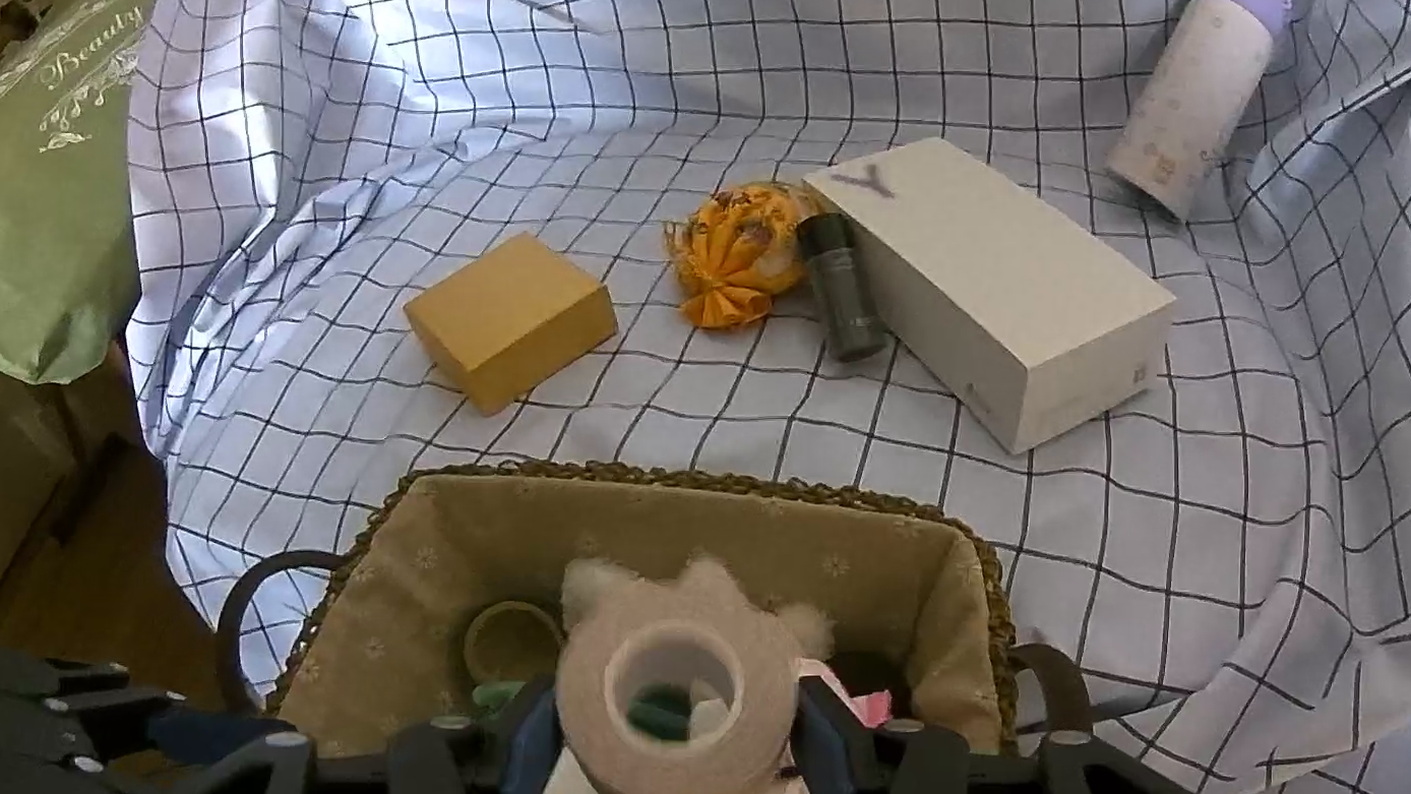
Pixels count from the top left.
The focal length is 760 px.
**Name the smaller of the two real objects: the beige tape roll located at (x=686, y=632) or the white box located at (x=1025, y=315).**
beige tape roll

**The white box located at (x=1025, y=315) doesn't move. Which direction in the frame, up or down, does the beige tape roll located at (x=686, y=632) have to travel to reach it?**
up

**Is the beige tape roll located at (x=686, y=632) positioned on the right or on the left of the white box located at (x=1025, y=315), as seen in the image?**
left

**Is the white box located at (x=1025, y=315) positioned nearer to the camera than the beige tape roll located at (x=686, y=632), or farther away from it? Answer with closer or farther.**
farther

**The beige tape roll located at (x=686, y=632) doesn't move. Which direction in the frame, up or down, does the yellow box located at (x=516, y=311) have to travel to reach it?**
down

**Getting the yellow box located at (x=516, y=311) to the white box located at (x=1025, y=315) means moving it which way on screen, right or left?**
right

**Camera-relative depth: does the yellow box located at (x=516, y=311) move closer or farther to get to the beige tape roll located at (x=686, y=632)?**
closer

